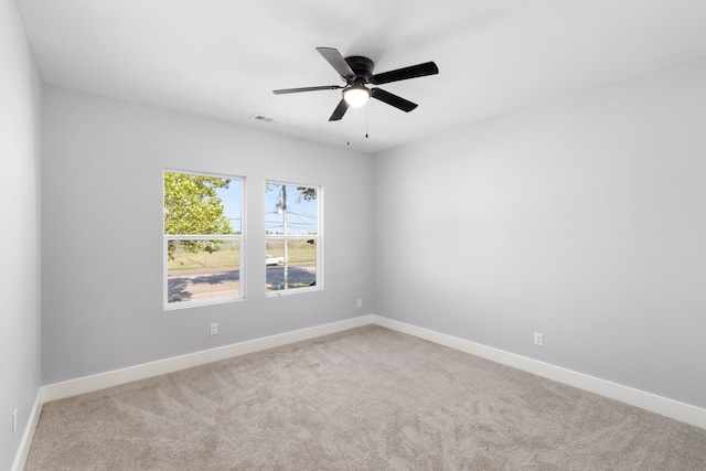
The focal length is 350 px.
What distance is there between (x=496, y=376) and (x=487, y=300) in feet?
2.70

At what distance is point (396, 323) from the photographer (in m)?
4.98

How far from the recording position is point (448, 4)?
1954 millimetres

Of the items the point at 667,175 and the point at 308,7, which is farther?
the point at 667,175

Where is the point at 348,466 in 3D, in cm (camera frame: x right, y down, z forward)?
(-3, 138, 209)

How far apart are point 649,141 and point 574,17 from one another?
1.36 metres

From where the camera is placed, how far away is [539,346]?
3.43 m

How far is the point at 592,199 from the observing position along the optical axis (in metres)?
3.07

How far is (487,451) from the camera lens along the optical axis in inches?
87.9

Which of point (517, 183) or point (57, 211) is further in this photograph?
point (517, 183)

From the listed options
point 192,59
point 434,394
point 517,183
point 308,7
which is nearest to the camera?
point 308,7

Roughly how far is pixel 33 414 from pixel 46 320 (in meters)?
0.74

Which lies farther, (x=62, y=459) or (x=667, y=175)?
(x=667, y=175)

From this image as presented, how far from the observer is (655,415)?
2666 millimetres

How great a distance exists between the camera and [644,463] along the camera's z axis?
2.12m

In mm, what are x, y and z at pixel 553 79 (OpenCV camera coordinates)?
(1661, -1290, 2891)

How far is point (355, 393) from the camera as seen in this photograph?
3.04 metres

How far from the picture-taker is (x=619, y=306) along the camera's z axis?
9.57 ft

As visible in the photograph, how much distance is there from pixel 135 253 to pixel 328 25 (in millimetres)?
2701

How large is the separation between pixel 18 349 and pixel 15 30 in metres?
1.83

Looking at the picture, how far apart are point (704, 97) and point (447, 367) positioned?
3036 mm

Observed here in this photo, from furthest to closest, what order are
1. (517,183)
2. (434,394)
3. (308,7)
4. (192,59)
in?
(517,183), (434,394), (192,59), (308,7)

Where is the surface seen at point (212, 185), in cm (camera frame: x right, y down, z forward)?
(-159, -56, 394)
